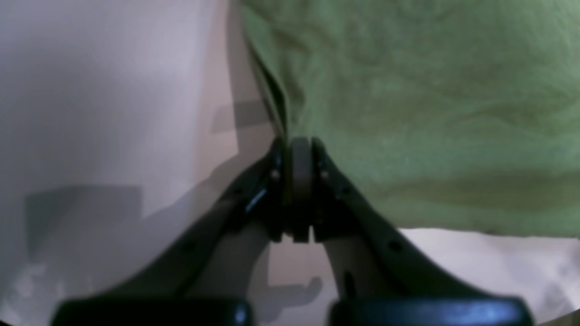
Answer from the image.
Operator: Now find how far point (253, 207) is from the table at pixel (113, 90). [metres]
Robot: Best guess: 0.089 m.
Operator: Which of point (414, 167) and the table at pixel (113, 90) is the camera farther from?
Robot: Point (414, 167) is the farther one.
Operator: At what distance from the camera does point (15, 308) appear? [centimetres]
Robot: That's 11.1 cm.
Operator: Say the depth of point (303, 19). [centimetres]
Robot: About 12.4 cm.
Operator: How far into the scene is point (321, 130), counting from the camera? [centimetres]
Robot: That's 13.1 cm.
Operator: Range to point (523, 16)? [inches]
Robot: I'd say 6.2 in.
